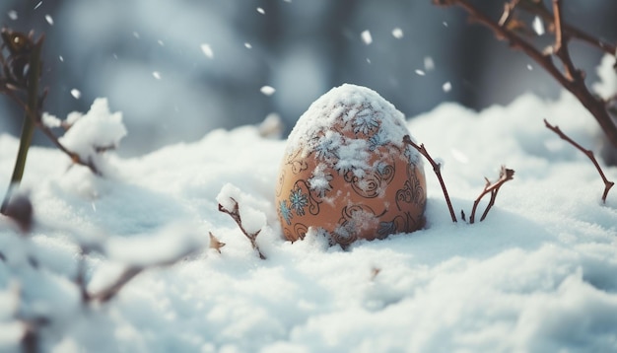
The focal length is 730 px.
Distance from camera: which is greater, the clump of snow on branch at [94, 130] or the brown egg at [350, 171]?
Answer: The clump of snow on branch.
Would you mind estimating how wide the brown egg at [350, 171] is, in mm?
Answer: 52 mm.
